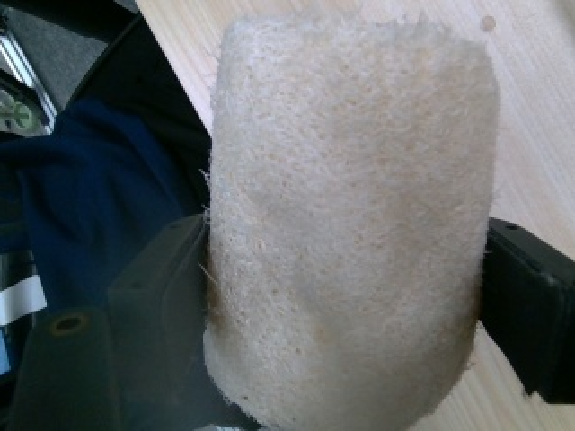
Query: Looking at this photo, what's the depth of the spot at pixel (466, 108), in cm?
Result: 6.7 cm
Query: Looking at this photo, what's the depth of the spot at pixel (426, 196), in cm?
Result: 6.9 cm
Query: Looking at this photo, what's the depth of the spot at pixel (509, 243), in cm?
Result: 8.0 cm
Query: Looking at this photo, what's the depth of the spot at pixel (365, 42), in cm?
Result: 6.2 cm
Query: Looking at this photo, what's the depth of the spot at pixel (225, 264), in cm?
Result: 8.0 cm
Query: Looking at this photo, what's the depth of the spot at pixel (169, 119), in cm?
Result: 33.0 cm
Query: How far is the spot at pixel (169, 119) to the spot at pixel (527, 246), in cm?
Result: 30.5 cm
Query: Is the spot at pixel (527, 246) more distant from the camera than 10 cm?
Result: no
